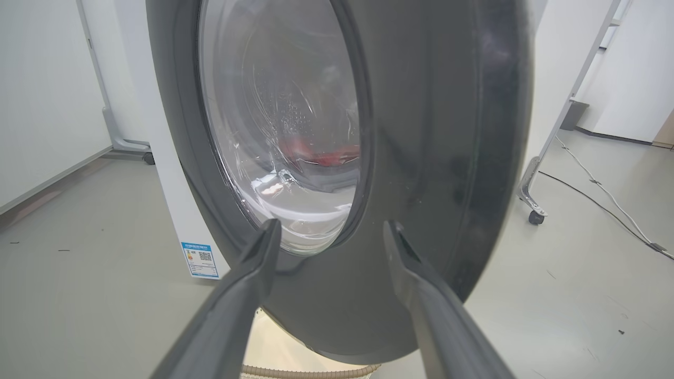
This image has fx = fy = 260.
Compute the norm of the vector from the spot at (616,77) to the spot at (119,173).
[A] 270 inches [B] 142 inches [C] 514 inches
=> B
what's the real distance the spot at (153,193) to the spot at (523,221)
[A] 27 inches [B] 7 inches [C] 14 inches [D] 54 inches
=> D
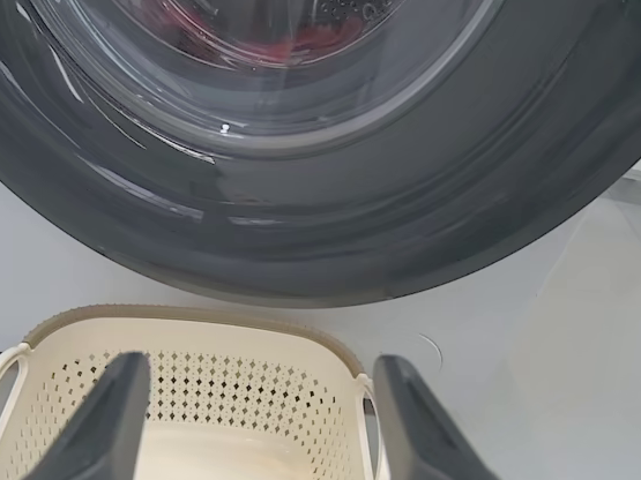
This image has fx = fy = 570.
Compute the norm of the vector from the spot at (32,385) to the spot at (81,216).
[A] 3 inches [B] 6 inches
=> B
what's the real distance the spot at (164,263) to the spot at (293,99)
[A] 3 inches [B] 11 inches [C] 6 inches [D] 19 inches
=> C
